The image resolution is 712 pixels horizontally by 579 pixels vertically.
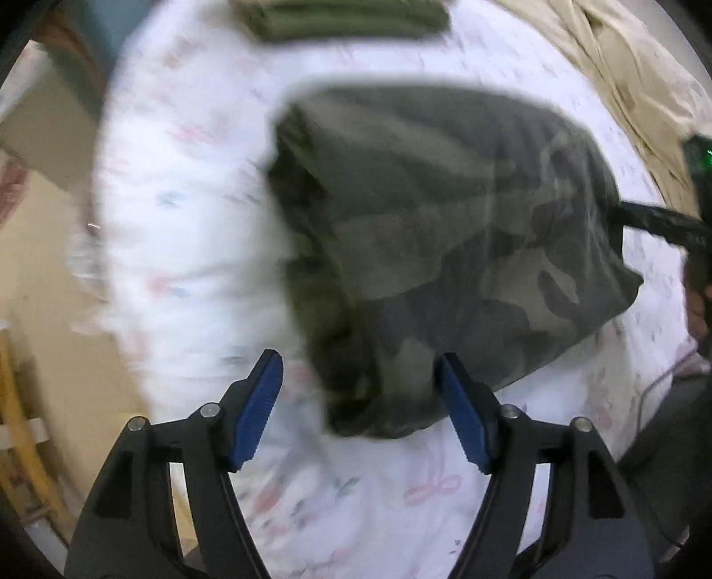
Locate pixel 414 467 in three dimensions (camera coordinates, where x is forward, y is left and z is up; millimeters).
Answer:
(157, -39, -126)

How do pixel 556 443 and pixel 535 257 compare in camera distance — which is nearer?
pixel 556 443

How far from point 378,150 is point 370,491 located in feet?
0.668

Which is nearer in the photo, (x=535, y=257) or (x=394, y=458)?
(x=535, y=257)

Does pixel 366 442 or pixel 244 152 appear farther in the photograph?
pixel 244 152

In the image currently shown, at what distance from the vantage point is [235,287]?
16.2cm

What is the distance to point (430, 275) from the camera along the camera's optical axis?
11.5cm

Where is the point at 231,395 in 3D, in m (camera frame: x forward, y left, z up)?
(0.078, 0.041, -0.036)

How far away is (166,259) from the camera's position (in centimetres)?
15.3

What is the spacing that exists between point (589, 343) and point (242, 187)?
0.343 meters

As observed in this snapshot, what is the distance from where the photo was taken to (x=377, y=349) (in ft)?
0.363

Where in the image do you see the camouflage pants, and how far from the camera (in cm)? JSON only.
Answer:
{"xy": [445, 232], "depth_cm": 11.5}

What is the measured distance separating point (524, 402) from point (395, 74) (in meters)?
0.344

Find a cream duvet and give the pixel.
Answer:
[623,67]

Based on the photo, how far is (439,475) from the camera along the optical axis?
15.7 cm

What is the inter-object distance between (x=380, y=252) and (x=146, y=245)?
6.57 inches

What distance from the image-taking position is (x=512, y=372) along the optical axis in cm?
13.3

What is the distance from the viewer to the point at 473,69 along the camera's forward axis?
26.1cm

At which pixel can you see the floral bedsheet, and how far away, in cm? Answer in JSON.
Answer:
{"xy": [187, 222], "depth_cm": 16.2}

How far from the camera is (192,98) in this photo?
186mm
